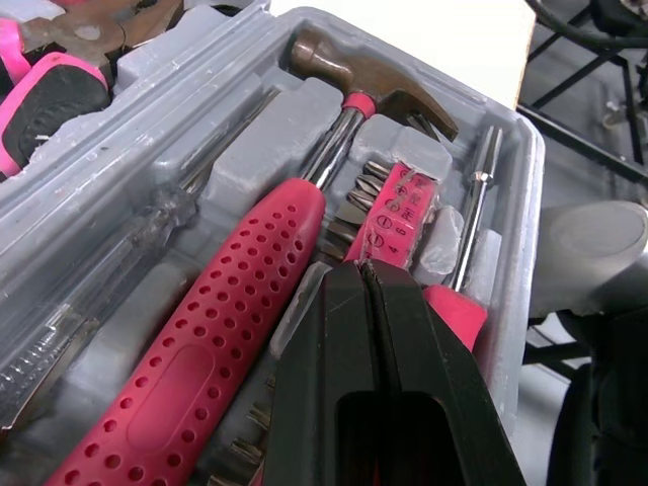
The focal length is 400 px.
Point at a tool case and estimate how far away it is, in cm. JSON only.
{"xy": [189, 85], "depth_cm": 12.7}
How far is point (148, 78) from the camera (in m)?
0.122
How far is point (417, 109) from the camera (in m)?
0.160
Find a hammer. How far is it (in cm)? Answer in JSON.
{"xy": [375, 86], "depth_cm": 15.6}
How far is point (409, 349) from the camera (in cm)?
6.2
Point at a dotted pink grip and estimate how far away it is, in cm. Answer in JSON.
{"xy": [149, 437], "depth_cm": 7.6}
